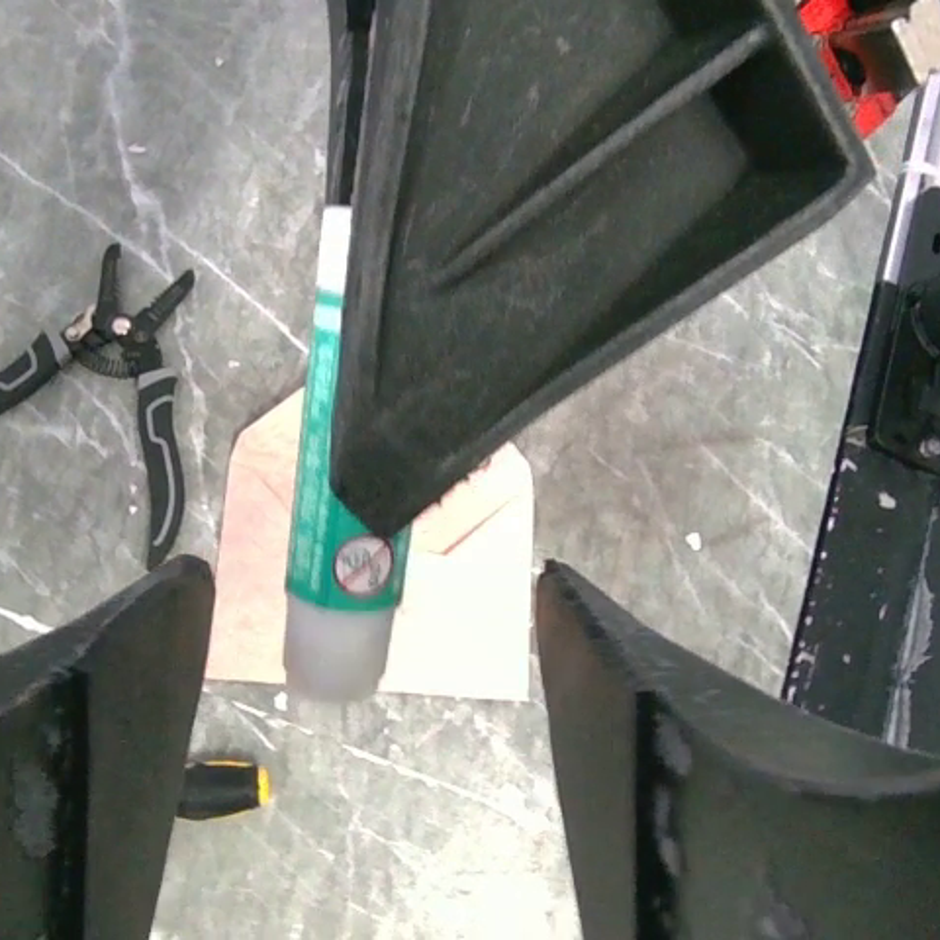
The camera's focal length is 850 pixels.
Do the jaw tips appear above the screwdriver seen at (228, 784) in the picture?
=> Yes
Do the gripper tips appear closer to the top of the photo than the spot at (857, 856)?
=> Yes
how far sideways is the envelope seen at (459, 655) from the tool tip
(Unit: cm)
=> 3.2 to the right
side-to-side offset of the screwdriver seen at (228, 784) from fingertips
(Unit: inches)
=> 3.0 to the left
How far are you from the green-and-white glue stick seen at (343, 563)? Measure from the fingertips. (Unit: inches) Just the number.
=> 0.9
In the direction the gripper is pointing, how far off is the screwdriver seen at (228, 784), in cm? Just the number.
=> 5.1
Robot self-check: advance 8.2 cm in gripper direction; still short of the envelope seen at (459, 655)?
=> Yes
